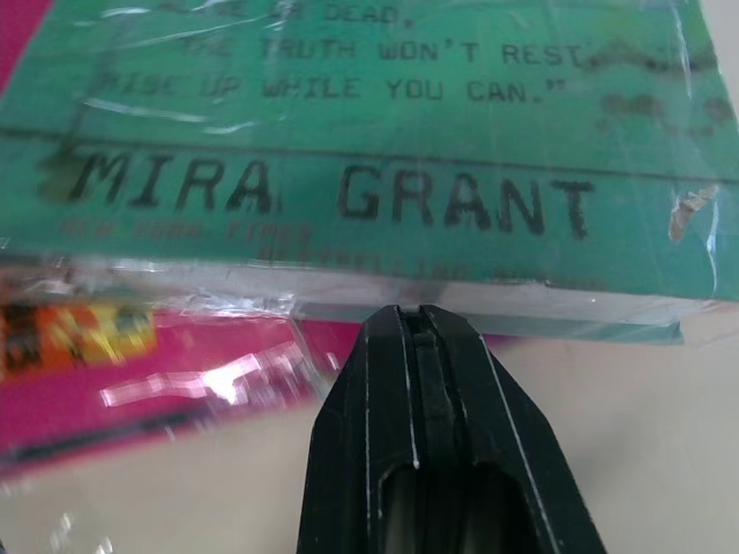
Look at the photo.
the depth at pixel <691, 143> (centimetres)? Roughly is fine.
Somewhere near 11 centimetres.

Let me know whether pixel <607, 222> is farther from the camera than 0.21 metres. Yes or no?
no

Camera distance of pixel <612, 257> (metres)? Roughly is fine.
0.09 metres from the camera.

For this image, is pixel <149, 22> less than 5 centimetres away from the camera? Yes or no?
no

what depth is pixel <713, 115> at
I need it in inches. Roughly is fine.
It's 4 inches away.

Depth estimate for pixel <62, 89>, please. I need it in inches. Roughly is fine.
About 4 inches.

